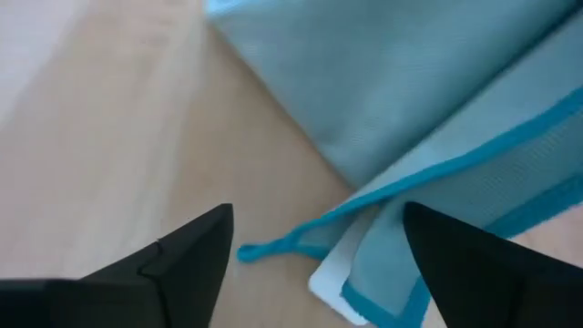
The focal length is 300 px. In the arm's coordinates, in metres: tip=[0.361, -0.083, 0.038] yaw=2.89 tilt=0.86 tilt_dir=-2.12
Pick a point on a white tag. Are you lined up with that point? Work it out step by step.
White tag: at (330, 276)
Where the gripper would land if it went straight down: (285, 242)
Offset right in the image ~ 0.023 m
Offset up in the image ~ -0.016 m
Image right, in the arm's axes = (cos(yaw), sin(yaw)) = (cos(2.89), sin(2.89)) = (-0.969, 0.249)
Image up, in the arm's axes = (-sin(yaw), cos(yaw)) = (-0.249, -0.969)
Move = offset right * image right + offset up * image up = 0.023 * (-0.969, 0.249) + (-0.016) * (-0.249, -0.969) = (-0.018, 0.021) m
New position = tip + move = (0.361, -0.083) + (-0.018, 0.021) = (0.343, -0.062) m
Distance to move = sqrt((-0.018)**2 + 0.021**2) = 0.028 m
Lined up (within 0.02 m)? 0.028 >= 0.02, so no
